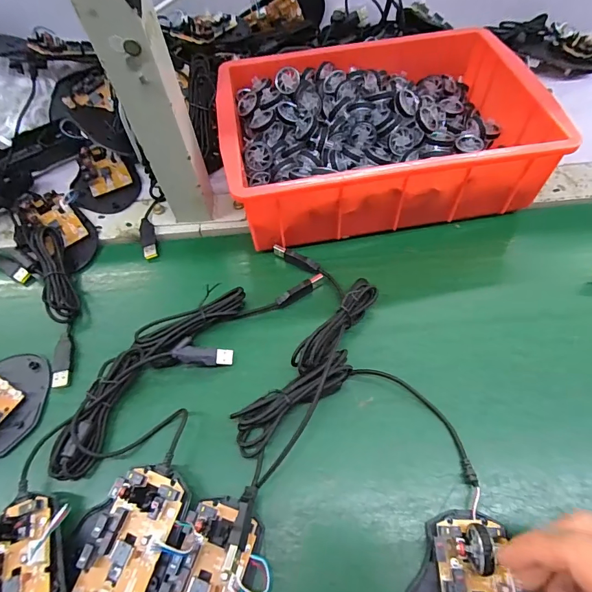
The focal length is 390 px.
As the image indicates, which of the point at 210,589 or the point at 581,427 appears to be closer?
the point at 210,589

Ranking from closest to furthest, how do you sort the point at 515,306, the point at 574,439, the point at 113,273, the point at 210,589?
the point at 210,589, the point at 574,439, the point at 515,306, the point at 113,273

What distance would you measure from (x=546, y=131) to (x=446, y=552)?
0.345 metres

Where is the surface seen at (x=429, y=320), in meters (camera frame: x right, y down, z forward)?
(0.113, 0.021, 0.332)

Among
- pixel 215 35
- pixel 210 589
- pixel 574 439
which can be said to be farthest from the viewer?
pixel 215 35

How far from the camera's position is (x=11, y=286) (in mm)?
381

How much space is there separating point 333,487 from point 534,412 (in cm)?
15.9

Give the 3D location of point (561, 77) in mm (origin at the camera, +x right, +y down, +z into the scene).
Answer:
(335, -276, 496)

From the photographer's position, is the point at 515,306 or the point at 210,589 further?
the point at 515,306

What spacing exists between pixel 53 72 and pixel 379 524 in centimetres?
58.6

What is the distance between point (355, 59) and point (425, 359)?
331 mm

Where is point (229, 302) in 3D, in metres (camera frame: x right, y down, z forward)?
(-0.057, 0.005, 0.338)

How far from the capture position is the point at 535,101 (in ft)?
1.146

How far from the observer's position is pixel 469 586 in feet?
0.780

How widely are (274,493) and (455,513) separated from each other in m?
0.121

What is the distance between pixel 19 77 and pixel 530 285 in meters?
0.584

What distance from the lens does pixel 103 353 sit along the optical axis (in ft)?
1.158

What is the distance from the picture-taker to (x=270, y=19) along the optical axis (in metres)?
0.491

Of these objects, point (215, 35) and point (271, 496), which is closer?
point (271, 496)

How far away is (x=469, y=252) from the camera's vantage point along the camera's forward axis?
378mm

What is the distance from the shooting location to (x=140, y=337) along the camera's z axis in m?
0.327

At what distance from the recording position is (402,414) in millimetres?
295

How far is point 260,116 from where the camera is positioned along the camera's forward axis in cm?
39.0
